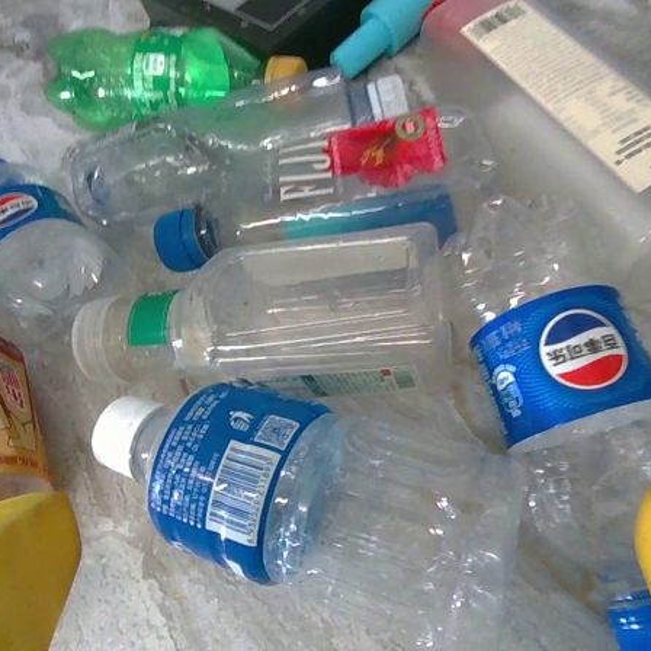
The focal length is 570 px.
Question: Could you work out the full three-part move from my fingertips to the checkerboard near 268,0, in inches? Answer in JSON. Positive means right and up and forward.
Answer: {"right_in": -2.0, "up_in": 3.6, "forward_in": 12.9}

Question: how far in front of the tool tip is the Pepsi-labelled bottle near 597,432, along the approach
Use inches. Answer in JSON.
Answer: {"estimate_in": 2.7}

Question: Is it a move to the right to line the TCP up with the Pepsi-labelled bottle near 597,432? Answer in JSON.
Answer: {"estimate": true}

